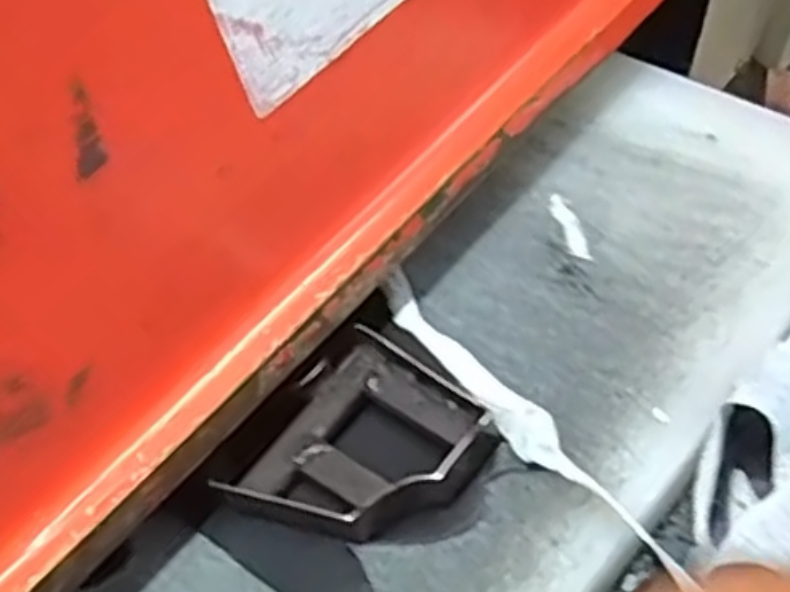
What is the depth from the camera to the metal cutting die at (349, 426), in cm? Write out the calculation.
Edges: (394, 342), (241, 511)
Physical span parallel to the image plane ≈ 12.0 cm
Span in the image = √((394 - 241)² + (511 - 342)²) = 228 px
Focal length ≈ 980 px
Distance from the camera = focal length · physical span / span in the image = 980 · 12.0 / 228 = 51.6 cm
